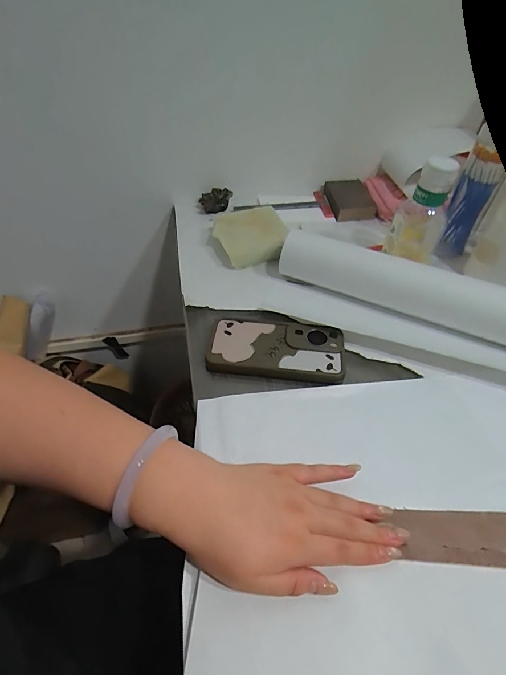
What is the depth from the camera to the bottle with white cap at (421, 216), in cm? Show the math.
Edge pixels: (444, 157), (406, 259)
Physical size across the line of sight ≈ 15.1 cm
Apparent size = √((444 − 406)² + (259 − 157)²) = 109 px
Focal length ≈ 370 px
Depth = focal length × physical size / apparent size = 370 × 15.1 / 109 = 51.3 cm
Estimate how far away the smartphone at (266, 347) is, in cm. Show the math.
Edge pixels: (211, 342), (344, 357)
Physical size across the line of sight ≈ 16.2 cm
Apparent size = √((344 − 211)² + (357 − 342)²) = 134 px
Depth = focal length × physical size / apparent size = 370 × 16.2 / 134 = 44.7 cm
